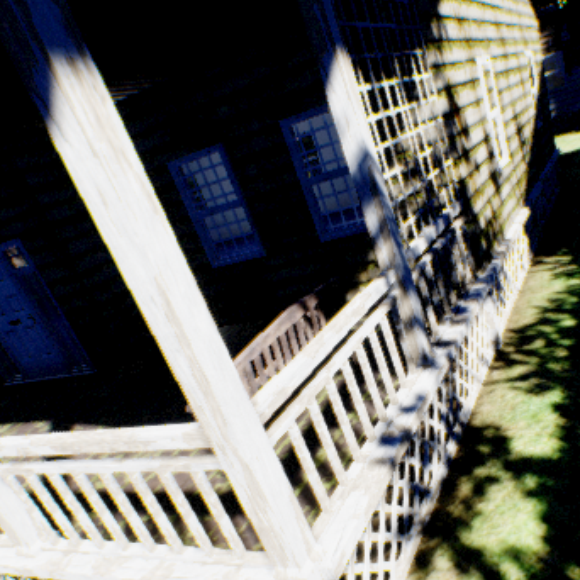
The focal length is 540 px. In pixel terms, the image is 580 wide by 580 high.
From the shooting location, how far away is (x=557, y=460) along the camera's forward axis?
4.50m

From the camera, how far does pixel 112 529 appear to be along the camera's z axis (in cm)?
374

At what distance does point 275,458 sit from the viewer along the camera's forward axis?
2.85m

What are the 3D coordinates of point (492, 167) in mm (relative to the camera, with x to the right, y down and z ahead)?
(3035, -1783, 8036)

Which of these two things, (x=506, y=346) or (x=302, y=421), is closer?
(x=302, y=421)

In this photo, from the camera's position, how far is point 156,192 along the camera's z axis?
8.98 metres

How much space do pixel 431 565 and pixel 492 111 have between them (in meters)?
7.00

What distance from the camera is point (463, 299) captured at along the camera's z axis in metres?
6.14

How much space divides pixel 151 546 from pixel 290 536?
4.22 feet

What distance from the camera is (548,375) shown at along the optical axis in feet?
19.5

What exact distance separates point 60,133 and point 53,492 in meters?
4.27

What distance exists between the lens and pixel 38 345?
32.9ft

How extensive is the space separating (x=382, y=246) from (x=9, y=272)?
7.03 m

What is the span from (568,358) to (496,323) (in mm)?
1150

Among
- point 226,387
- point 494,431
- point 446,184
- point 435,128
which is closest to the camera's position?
point 226,387

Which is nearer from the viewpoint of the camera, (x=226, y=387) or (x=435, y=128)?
(x=226, y=387)

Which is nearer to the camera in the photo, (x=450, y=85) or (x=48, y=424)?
(x=450, y=85)

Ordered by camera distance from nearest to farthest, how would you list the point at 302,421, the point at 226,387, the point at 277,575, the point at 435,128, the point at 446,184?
the point at 226,387 → the point at 277,575 → the point at 302,421 → the point at 435,128 → the point at 446,184

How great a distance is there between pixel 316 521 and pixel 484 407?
10.8 ft

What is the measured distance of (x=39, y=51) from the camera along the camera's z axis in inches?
91.5

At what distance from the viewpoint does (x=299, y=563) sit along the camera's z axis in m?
2.83

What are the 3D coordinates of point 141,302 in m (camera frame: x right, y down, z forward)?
(-0.64, 0.08, 2.60)

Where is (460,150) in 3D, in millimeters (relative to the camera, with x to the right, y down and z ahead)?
(2108, -1660, 6694)
